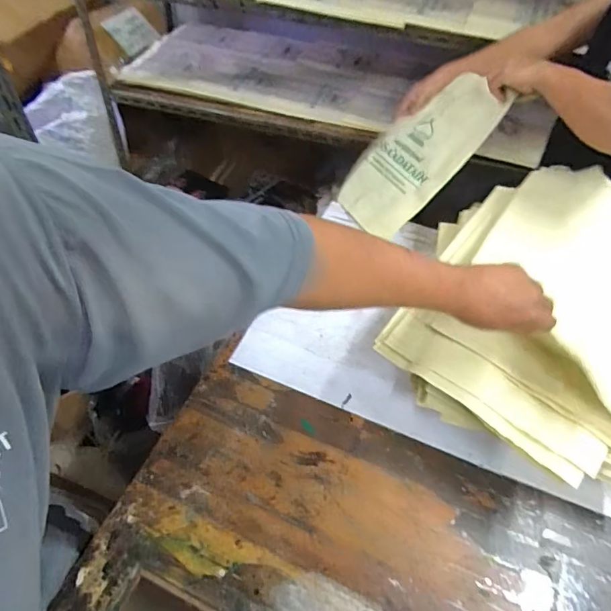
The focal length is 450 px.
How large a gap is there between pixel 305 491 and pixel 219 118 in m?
1.280

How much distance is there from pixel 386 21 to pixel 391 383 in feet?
3.364

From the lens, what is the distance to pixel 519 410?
23.20 inches

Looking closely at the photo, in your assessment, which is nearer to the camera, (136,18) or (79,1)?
(79,1)

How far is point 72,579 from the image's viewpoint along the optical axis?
555 millimetres

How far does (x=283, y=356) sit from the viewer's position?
758 millimetres

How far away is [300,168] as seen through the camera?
160.4 centimetres

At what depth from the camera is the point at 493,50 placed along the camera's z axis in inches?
44.64

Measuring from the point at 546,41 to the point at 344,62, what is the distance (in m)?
0.833

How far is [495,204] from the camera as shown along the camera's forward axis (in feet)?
2.596

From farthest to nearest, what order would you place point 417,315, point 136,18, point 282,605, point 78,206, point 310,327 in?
point 136,18 → point 310,327 → point 417,315 → point 282,605 → point 78,206

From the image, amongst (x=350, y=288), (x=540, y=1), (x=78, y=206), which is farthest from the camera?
(x=540, y=1)

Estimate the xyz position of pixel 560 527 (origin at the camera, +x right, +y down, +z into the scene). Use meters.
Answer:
(0.346, 0.301, 0.611)

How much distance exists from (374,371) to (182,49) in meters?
1.588

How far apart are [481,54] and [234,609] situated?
1.294 m

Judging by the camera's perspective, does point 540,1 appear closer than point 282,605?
No

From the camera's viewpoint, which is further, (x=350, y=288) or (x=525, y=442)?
(x=525, y=442)

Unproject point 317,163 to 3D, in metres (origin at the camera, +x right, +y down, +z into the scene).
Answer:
(0.043, -0.494, 1.569)

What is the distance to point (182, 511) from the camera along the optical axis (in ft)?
1.997

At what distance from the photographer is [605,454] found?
0.545 m

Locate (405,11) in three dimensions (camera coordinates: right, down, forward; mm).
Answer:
(275, -804, 1235)

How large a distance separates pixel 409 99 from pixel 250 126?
1.767 feet

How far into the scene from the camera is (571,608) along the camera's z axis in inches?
21.72
